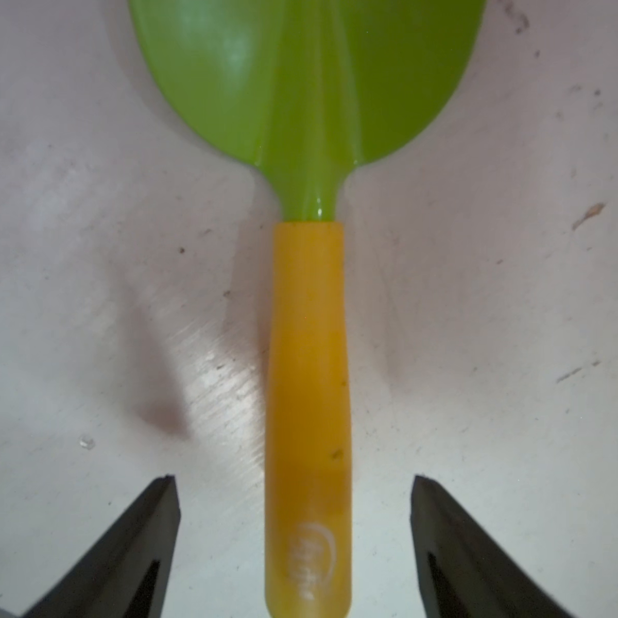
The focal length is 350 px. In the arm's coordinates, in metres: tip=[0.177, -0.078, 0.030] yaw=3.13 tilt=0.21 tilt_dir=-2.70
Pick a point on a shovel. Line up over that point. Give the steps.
Shovel: pixel (306, 374)
Spot straight below the gripper: (291, 499)
Offset right in the picture ~ 0.004 m
Offset up in the picture ~ 0.037 m
Picture right, in the arm's axes = (cos(yaw), sin(yaw)) = (cos(3.13), sin(3.13)) = (-1.000, 0.012)
Picture up, in the arm's axes = (-sin(yaw), cos(yaw)) = (-0.012, -1.000)
Move = offset right * picture right + offset up * picture up = 0.004 * (-1.000, 0.012) + 0.037 * (-0.012, -1.000) = (-0.004, -0.037) m
Goal = tip + move = (0.177, -0.078) + (-0.004, -0.037) = (0.173, -0.115) m
Length of the move = sqrt((-0.004)**2 + (-0.037)**2) = 0.037 m
Already lined up (within 0.02 m)? 0.037 >= 0.02, so no
